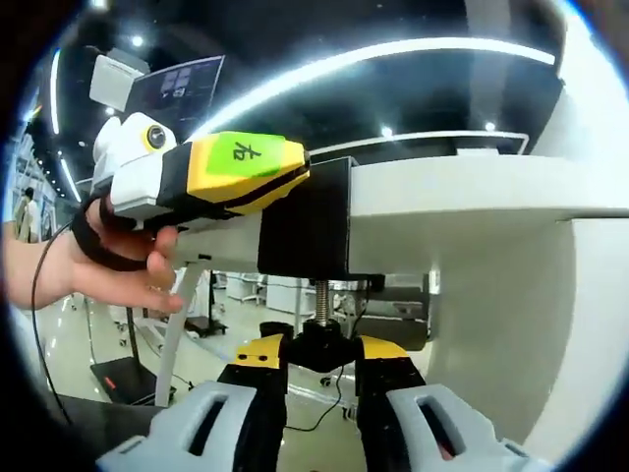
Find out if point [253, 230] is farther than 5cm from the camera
Yes.
